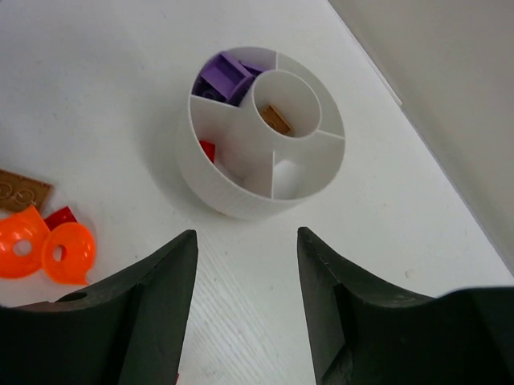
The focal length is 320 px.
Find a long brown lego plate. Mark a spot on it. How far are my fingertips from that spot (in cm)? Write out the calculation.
Where the fingertips would meet: at (247, 236), depth ≈ 14.9 cm
Long brown lego plate: at (20, 192), depth ≈ 25.4 cm
Forward = object depth - fingertip depth = 25.4 - 14.9 = 10.5 cm
Right of the fingertips ≈ -18.7 cm
Down from the fingertips ≈ -2.1 cm
Straight-line distance = √(forward² + right² + down²) = √(10.5² + (-18.7)² + (-2.1)²) = 21.5 cm
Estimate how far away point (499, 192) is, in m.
0.483
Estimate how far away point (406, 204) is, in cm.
44.0
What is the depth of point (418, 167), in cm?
47.2
